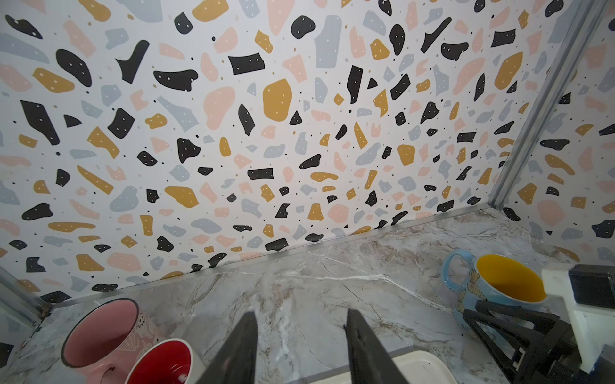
Input: fingertips to the mug located at 505,279, forward component along the gripper's axis only?
(A) 10.4 cm
(B) 19.6 cm
(C) 5.5 cm
(D) 2.9 cm
Output: (B) 19.6 cm
Input: Sideways, where's the mug located at 505,279 compared to the fingertips?
(A) 33.0 cm to the left
(B) 33.0 cm to the right
Output: (B) 33.0 cm to the right
